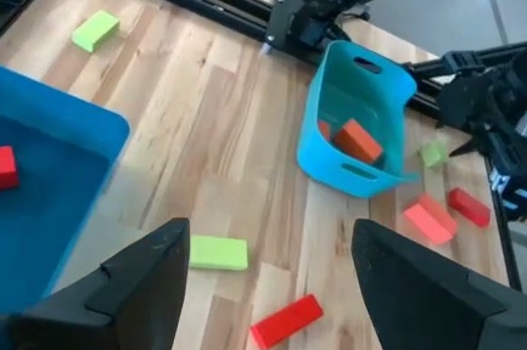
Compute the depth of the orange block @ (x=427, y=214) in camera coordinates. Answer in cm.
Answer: 51.5cm
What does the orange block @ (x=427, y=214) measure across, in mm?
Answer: 41mm
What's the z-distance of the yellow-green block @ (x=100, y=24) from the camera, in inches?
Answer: 19.7in
